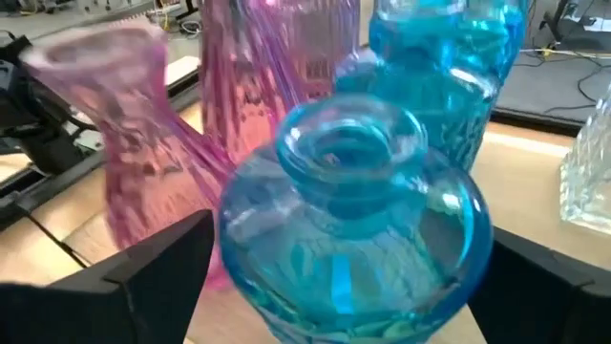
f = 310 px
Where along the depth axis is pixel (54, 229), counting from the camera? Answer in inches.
15.2 in
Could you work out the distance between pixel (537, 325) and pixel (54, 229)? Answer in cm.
48.3 cm
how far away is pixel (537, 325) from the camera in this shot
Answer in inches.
2.8 in
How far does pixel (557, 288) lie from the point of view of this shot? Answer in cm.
6.6 cm
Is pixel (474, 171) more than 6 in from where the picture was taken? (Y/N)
Y
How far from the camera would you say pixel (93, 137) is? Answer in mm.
486 mm
